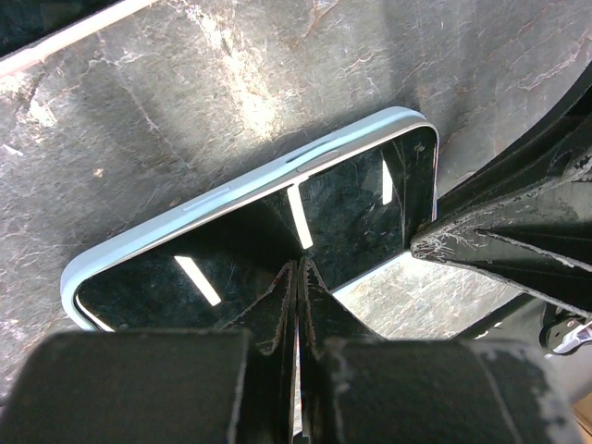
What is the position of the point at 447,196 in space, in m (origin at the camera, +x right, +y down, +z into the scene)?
(0.069, -0.013, 0.171)

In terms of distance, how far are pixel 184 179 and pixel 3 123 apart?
0.052m

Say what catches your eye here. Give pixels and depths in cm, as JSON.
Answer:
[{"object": "pale blue rubber case", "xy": [230, 190], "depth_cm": 12.8}]

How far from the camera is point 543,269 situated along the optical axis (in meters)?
0.149

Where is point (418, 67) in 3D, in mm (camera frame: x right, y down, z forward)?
(47, -63, 146)

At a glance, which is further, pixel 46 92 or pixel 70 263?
pixel 70 263

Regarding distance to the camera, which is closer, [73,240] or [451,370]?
[451,370]

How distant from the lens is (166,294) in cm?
13.1

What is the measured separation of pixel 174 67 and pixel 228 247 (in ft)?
0.201

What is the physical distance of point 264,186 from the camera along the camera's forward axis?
127mm

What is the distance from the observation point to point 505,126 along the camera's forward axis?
184mm

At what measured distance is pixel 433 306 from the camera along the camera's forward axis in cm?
24.0

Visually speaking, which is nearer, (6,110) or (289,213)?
(6,110)

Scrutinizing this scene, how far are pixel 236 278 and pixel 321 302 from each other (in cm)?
5.2

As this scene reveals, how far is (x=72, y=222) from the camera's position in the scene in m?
0.119

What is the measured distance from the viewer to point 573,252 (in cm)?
12.9

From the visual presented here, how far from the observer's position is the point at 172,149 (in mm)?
121

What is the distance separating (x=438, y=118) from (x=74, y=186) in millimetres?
147
